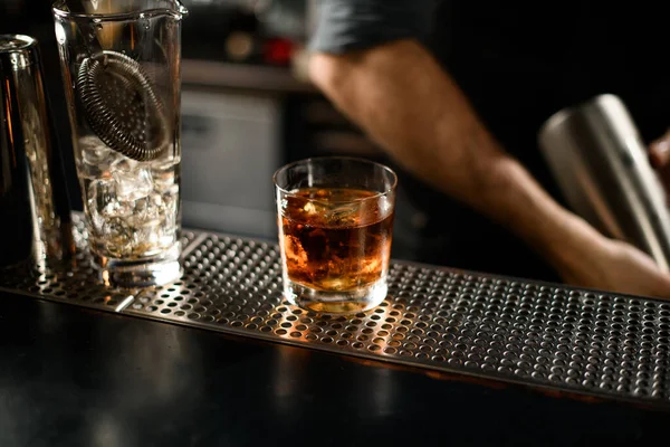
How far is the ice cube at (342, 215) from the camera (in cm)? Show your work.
Opposite edges: (328, 217), (360, 217)
True span ~ 2.8 cm
Span in pixels = 360 - 328 = 32 px
Focal length ~ 800 px
Distance = focal length * true span / span in pixels = 800 * 2.8 / 32 = 70.0 cm
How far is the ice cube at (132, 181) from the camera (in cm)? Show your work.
Opposite edges: (124, 156), (124, 201)
True span ~ 4.2 cm
Span in pixels = 201 - 156 = 45 px
Distance = focal length * true span / span in pixels = 800 * 4.2 / 45 = 74.7 cm
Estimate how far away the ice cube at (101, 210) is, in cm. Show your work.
Opposite edges: (101, 179), (100, 233)
True span ~ 5.0 cm
Span in pixels = sqrt((101 - 100)**2 + (233 - 179)**2) = 54 px
Distance = focal length * true span / span in pixels = 800 * 5.0 / 54 = 74.1 cm
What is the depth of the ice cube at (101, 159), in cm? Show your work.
Opposite edges: (80, 157), (124, 157)
True span ~ 4.2 cm
Span in pixels = 124 - 80 = 44 px
Distance = focal length * true span / span in pixels = 800 * 4.2 / 44 = 76.4 cm
